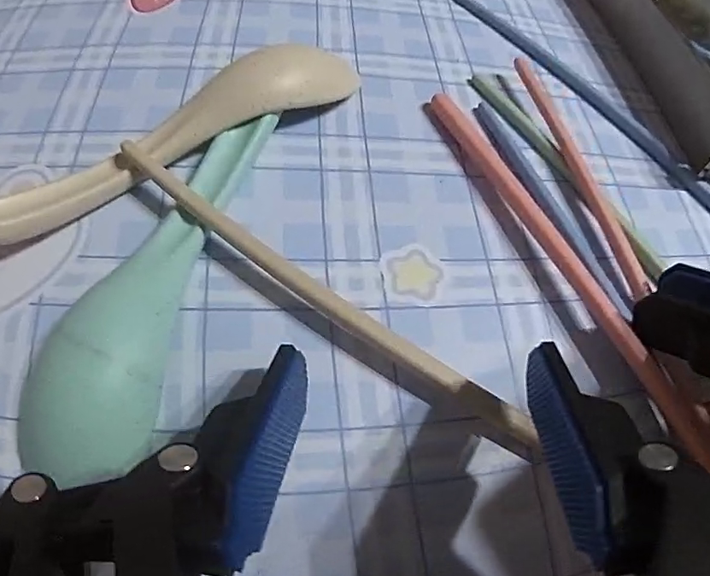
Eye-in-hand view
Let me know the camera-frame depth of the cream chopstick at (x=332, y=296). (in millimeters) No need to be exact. 141 millimetres
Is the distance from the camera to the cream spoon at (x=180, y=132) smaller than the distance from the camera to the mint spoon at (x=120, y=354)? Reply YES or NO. NO
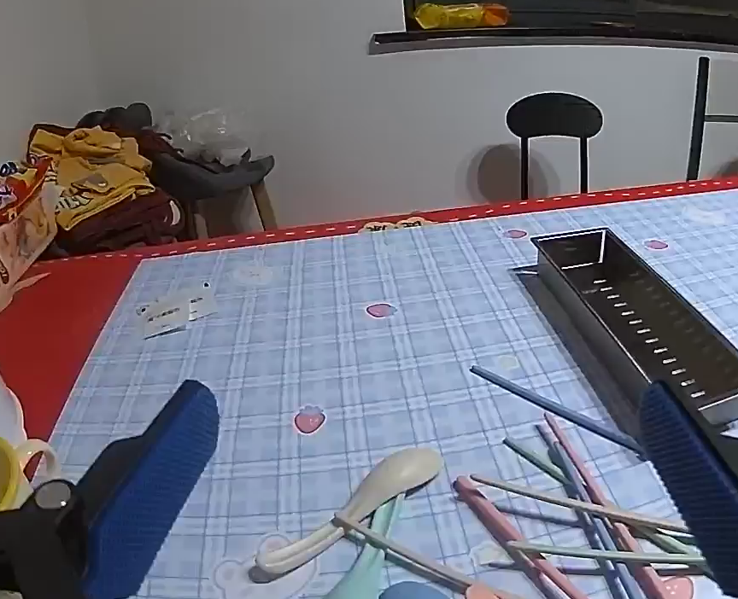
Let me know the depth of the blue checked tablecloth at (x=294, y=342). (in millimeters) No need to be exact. 501 millimetres
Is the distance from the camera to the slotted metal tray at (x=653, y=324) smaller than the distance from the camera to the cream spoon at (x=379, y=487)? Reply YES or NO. NO
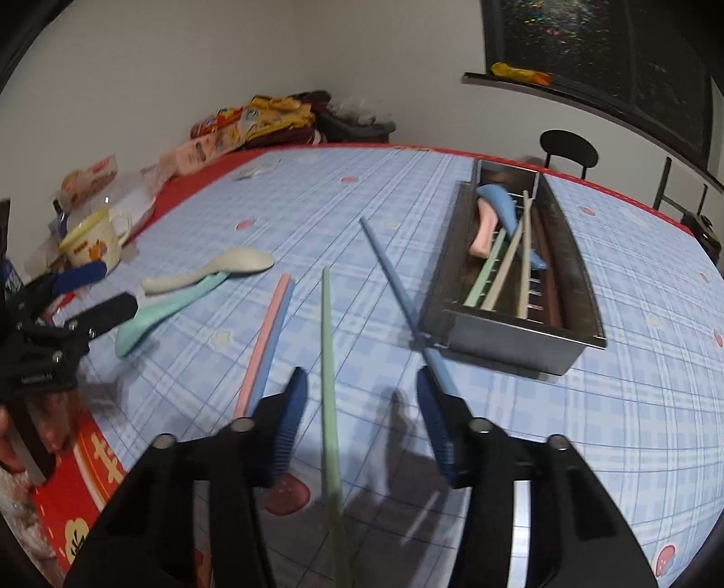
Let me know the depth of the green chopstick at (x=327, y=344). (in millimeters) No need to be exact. 174 millimetres
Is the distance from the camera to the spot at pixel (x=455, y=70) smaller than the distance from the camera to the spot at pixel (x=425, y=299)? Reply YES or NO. NO
